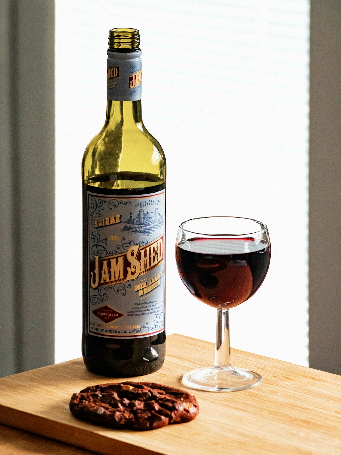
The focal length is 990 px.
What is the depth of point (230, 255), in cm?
80.7
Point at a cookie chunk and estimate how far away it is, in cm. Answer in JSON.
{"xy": [134, 405], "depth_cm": 76.9}
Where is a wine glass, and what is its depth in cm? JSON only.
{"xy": [222, 285], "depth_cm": 81.3}
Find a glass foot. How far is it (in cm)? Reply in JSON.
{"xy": [221, 379], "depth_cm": 84.7}
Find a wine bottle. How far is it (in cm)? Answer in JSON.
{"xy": [123, 227], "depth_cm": 83.4}
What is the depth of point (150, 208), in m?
0.84
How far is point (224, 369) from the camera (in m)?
0.86
